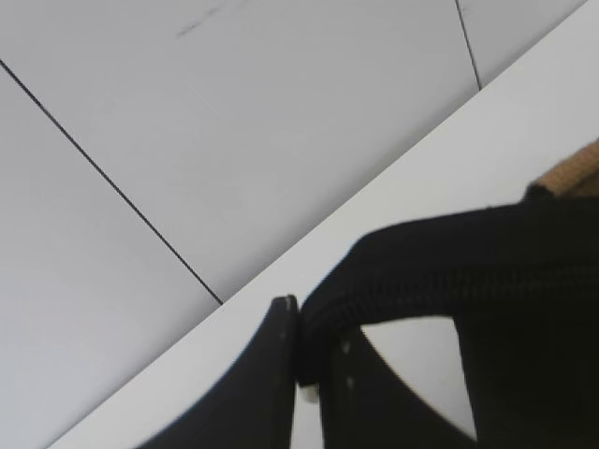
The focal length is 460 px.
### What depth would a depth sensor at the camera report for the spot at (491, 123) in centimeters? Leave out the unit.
50.8

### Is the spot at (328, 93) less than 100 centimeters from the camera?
Yes.

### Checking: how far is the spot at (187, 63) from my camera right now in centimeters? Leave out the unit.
42.9

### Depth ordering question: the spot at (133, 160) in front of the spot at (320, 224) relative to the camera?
Yes.

